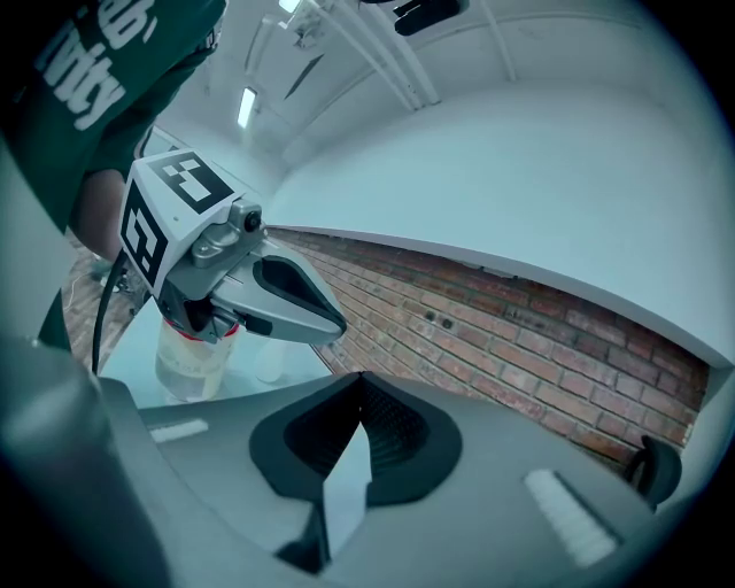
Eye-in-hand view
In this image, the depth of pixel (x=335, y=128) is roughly 201 cm.
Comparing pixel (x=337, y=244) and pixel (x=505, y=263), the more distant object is pixel (x=337, y=244).
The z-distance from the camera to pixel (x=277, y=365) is 50 cm.
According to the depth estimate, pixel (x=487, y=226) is 47 cm from the camera.
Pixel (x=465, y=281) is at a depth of 59 cm.
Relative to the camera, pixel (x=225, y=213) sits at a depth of 10 cm.
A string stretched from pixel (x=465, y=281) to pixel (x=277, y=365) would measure 72 cm.
